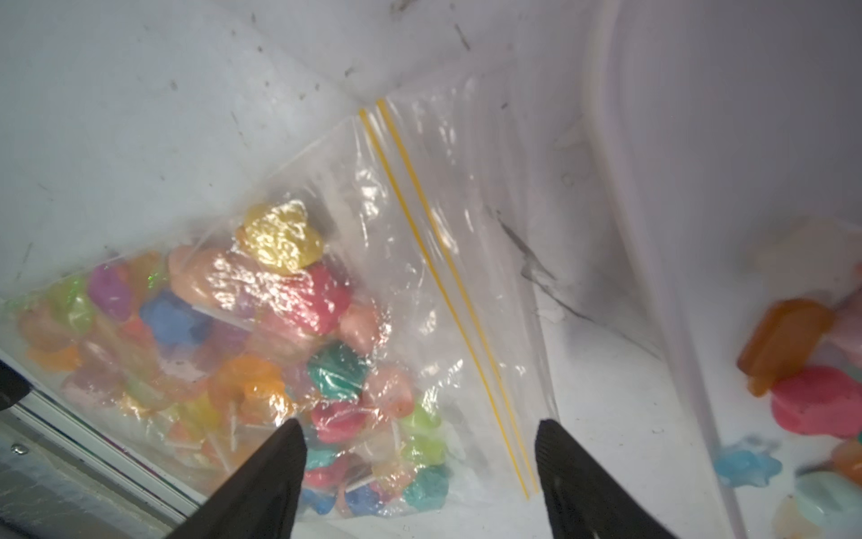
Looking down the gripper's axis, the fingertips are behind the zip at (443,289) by 2.6 cm.
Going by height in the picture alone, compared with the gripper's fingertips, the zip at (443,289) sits higher.
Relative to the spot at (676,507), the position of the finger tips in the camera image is higher.
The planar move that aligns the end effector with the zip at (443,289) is 0.6 cm to the right and 3.5 cm up.
